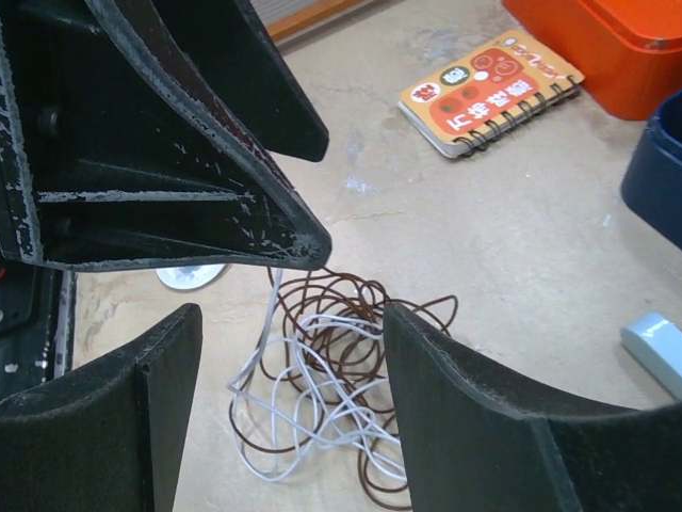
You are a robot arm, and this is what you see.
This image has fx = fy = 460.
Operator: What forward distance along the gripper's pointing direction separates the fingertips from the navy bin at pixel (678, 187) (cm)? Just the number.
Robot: 9.1
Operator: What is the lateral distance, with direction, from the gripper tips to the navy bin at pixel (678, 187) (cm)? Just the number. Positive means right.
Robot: +19.3
